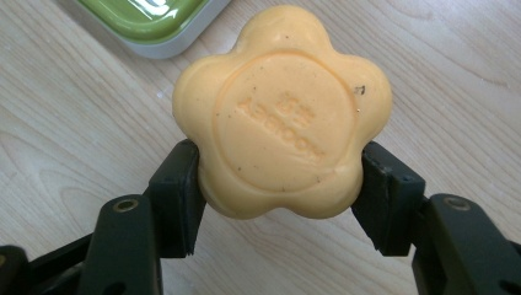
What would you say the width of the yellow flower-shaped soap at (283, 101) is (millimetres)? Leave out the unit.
57
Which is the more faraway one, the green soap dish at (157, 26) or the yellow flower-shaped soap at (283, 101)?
green soap dish
